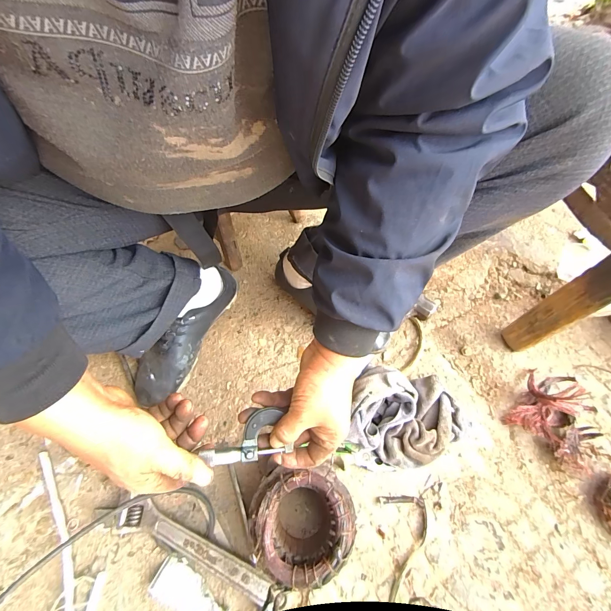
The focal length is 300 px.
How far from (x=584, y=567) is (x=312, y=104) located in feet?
2.188

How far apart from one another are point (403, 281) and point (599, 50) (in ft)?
0.712

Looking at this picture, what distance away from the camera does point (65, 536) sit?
0.403 m

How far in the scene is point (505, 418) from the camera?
516mm

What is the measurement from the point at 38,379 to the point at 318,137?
10.51 inches

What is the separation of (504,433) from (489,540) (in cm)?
16.1

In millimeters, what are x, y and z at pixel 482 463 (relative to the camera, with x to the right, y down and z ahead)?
(285, 255, 485)

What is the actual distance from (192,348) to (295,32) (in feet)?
1.473

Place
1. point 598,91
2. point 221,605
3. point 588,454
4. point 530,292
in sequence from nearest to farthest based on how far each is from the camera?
point 598,91, point 221,605, point 588,454, point 530,292

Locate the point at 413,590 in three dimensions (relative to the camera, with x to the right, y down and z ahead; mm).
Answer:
(145, 382, 403)

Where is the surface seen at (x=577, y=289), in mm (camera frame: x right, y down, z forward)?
(410, -24, 453)

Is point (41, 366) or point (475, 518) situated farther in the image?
point (475, 518)

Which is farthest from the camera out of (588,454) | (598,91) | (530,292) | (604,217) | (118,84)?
(530,292)

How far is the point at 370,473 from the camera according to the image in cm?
46.8

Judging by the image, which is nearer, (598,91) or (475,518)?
(598,91)

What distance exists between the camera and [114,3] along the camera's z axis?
0.137m

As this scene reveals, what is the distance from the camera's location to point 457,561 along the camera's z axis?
420 mm

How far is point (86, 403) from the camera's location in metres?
0.252

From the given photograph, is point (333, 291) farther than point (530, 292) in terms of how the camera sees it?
No

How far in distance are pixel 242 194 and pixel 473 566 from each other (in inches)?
22.40

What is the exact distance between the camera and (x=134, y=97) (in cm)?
17.1

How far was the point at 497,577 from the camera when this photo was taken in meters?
0.412

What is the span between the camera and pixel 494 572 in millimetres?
415
